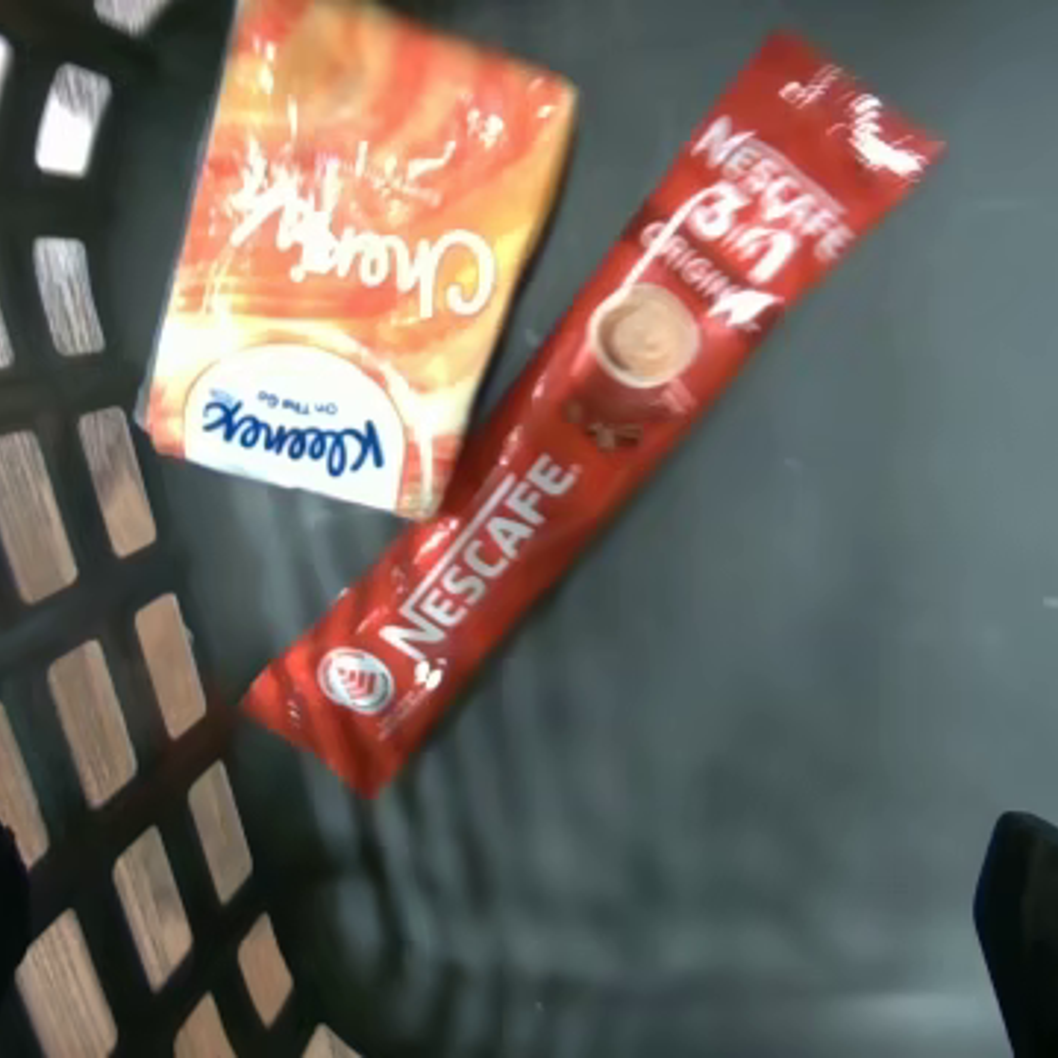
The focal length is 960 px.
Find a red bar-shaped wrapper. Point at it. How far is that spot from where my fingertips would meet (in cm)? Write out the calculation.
Where the fingertips would meet: pixel (494, 868), depth ≈ 9.5 cm
Red bar-shaped wrapper: pixel (800, 163), depth ≈ 15.5 cm
Forward = object depth − fingertip depth = 15.5 − 9.5 = 6.0 cm
Right of the fingertips ≈ 5.0 cm
Down from the fingertips ≈ -9.4 cm
Total distance = √(forward² + right² + down²) = √(6.0² + 5.0² + (-9.4)²) = 12.2 cm
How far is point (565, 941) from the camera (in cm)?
20.9
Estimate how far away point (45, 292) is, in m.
0.153
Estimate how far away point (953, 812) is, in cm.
18.7
